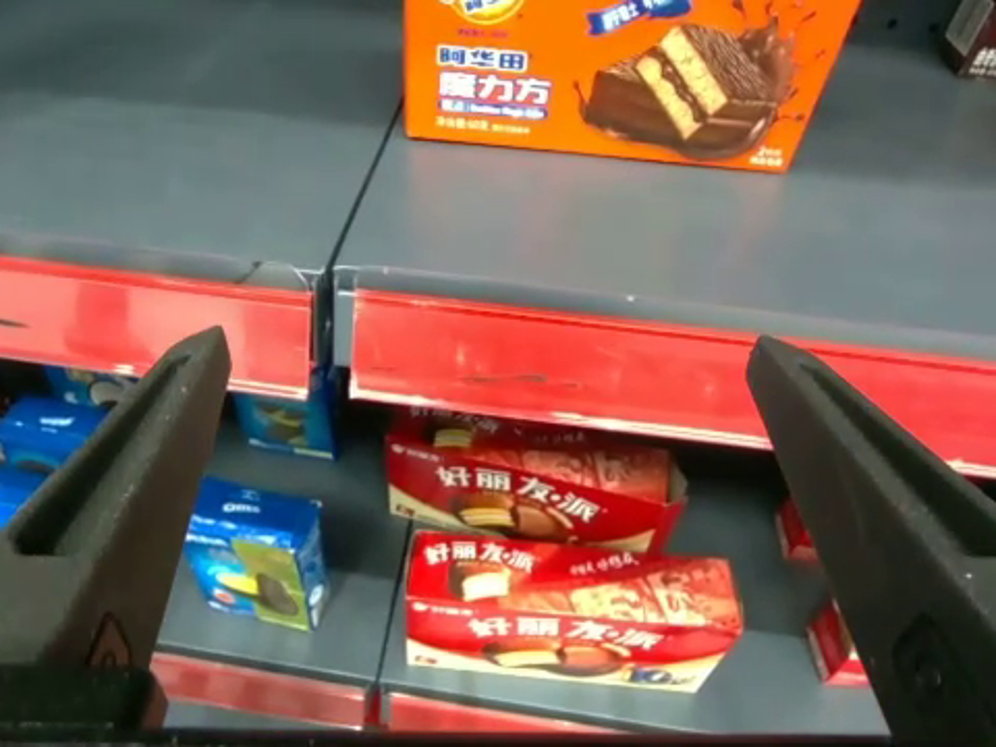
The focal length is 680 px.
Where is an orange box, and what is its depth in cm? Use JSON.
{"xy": [677, 81], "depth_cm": 24.7}
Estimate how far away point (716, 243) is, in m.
0.23
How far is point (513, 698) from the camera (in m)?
0.48
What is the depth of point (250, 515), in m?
0.45
